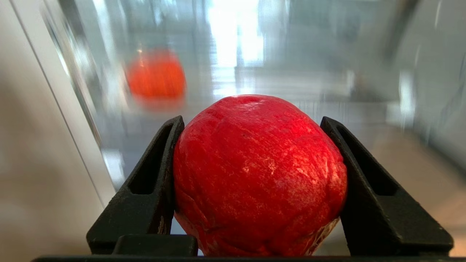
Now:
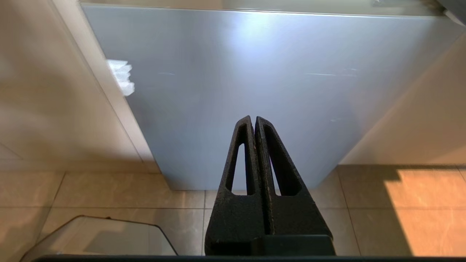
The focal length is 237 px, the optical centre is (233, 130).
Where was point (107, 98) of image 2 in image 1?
[95, 184]
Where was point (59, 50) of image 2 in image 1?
[57, 145]
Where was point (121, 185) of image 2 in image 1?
out of view
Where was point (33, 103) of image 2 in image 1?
[18, 194]
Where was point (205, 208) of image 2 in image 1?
out of view
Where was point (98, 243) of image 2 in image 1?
out of view
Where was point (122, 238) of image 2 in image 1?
out of view
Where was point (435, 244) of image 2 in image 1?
out of view
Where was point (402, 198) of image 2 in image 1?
out of view
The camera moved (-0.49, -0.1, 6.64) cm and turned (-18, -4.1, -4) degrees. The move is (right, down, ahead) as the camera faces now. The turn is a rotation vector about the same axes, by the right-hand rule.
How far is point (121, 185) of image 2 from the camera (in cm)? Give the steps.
Match in image 1: out of view, so can't triangulate
Depth ≈ 107.5 cm
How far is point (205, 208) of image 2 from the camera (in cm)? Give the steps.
Match in image 1: out of view, so can't triangulate
Depth ≈ 96.3 cm
